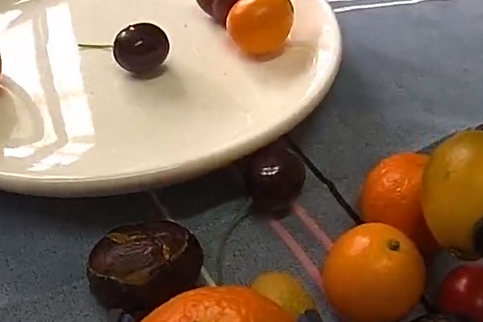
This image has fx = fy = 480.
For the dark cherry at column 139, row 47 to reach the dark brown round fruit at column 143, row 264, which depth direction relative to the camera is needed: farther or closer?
Closer
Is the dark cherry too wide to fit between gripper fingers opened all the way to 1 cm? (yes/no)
Yes
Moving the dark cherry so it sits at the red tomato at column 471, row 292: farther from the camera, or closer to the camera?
Closer
